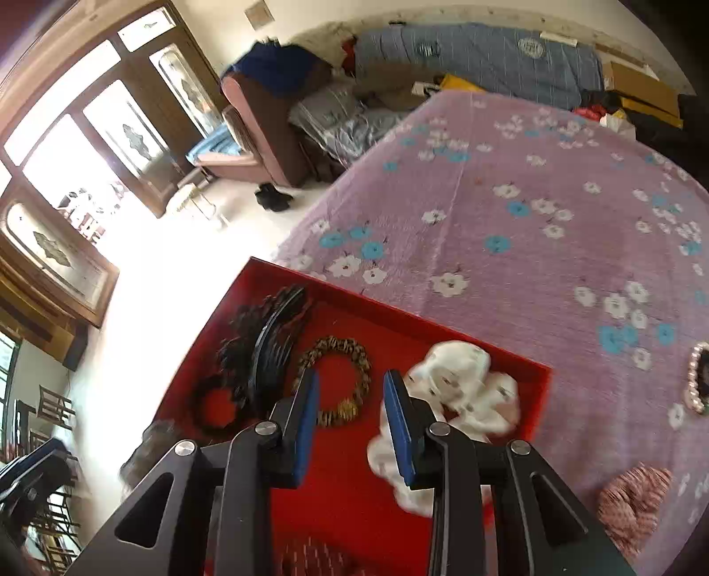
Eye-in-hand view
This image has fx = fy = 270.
closer to camera: the surface at 318,349 or the surface at 344,473? Answer: the surface at 344,473
how far away is the surface at 348,345 from the camera in this shot Answer: around 0.18 m
How far does the camera sit from the surface at 239,173? Answer: around 1.93 m
Would you say the surface at 197,224 or the surface at 166,295 is farther from the camera? Answer: the surface at 197,224
Where along the depth axis is the surface at 205,140, counting from the camera? Answer: around 2.16 m
